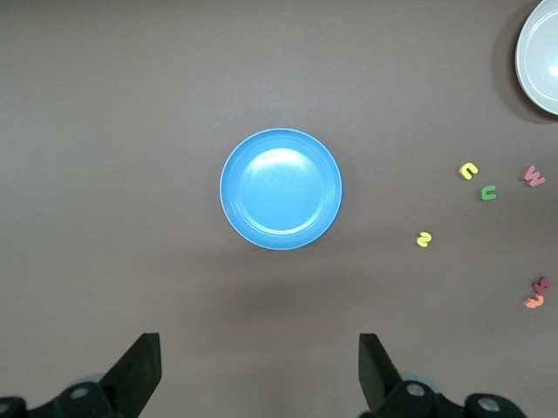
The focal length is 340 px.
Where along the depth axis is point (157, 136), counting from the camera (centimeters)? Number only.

55.8

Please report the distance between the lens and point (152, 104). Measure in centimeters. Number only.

55.1

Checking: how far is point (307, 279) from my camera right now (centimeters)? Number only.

58.8

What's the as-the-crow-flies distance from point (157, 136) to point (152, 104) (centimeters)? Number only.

5.1

